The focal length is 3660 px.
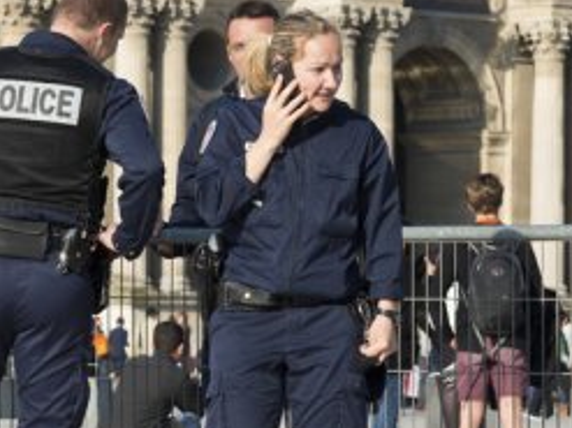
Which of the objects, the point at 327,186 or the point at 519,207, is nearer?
the point at 327,186

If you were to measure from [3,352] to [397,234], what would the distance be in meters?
1.54

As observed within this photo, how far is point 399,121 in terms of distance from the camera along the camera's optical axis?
197 ft

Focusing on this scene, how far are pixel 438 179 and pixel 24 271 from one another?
46.6 metres

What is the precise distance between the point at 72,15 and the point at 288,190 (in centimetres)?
112

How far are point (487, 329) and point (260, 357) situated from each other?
1.48 m

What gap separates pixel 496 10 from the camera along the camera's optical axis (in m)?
57.7

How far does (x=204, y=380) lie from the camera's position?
1360 cm

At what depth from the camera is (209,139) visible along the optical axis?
12.8 meters

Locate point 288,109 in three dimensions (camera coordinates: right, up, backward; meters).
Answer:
(0.01, 0.35, -12.39)

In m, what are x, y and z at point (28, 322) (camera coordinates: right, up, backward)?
(-0.91, -0.38, -12.88)

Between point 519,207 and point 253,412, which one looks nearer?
point 253,412

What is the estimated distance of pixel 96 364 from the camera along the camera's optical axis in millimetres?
14308

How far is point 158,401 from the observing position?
14413mm

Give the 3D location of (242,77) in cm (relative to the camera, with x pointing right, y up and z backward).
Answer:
(-16, 50, -1353)

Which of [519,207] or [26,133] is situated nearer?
[26,133]

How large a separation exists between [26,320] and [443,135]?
152 ft

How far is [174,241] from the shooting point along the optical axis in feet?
44.8

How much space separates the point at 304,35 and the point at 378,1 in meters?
41.9

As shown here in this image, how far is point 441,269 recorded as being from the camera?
45.6ft

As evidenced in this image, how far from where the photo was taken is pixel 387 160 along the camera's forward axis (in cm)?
1270
